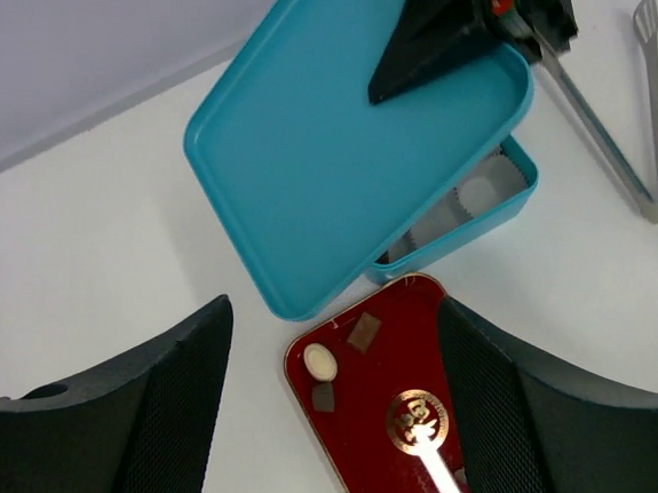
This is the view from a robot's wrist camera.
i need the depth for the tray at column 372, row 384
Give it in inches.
16.1 in
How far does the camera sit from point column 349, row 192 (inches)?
10.2 in
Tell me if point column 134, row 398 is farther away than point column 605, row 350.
No
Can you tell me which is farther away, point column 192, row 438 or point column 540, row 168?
Point column 540, row 168
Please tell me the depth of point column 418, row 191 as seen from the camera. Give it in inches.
9.2 in
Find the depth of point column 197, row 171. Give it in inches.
13.3 in
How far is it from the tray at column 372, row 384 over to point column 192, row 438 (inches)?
12.6 in
